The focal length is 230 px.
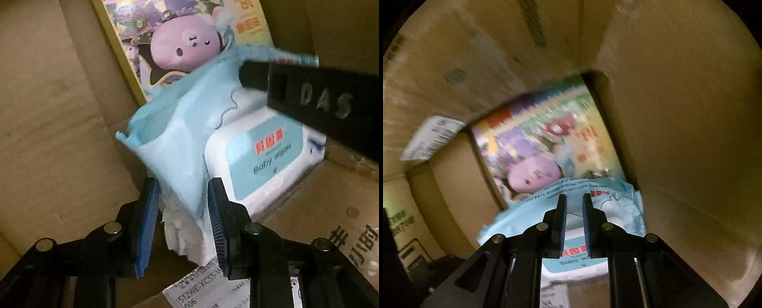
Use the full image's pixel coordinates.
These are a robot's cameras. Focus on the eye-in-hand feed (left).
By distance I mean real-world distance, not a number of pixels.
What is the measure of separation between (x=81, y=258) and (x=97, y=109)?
0.11m

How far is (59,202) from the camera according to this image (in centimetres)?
15.2

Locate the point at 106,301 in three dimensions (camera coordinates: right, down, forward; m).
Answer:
(-0.023, 0.042, 0.052)

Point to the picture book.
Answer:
(179, 18)

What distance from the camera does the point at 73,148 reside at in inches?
5.83

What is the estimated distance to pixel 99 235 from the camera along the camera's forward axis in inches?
3.01

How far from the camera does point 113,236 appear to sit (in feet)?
0.25

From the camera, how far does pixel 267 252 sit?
0.07m

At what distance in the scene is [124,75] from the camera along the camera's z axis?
15.2cm

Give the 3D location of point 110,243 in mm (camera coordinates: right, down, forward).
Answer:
(-28, 32, 74)

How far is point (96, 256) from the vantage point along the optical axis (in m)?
0.07

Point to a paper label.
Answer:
(210, 300)

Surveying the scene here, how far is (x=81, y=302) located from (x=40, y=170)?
121mm

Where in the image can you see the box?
[4, 108]

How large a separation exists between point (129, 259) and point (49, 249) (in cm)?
3.1

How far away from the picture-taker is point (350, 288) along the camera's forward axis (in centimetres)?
5.3

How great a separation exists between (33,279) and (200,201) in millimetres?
95

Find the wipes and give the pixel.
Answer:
[191, 138]
